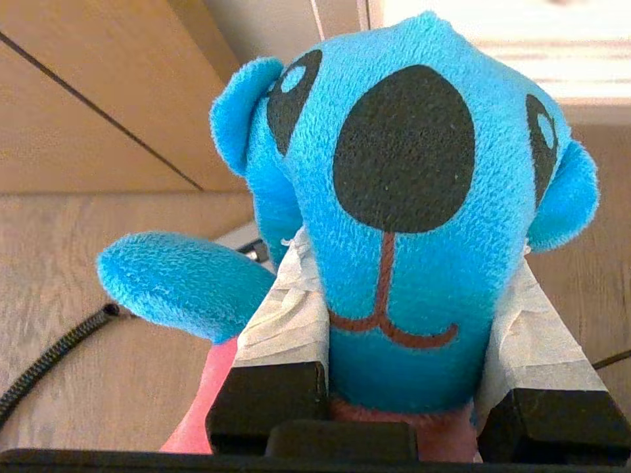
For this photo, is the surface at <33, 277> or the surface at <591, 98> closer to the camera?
the surface at <591, 98>
